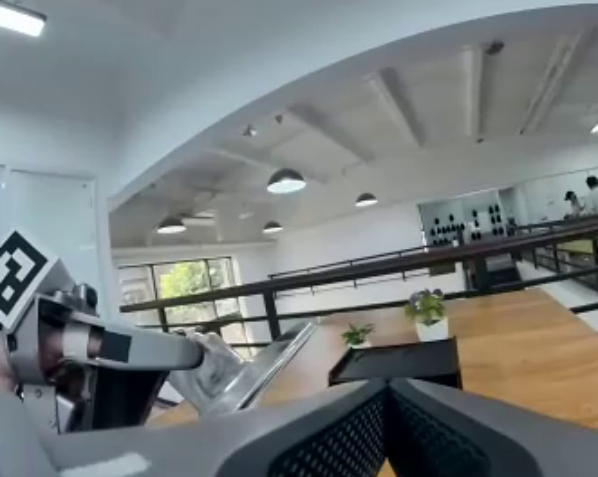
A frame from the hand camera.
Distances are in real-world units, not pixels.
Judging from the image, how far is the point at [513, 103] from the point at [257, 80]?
about 4.73 metres

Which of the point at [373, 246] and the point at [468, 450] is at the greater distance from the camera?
the point at [373, 246]

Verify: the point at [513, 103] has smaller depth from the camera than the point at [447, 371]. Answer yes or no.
no

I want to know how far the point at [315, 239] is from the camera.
about 6.71 metres

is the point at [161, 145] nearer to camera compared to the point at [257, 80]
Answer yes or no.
no

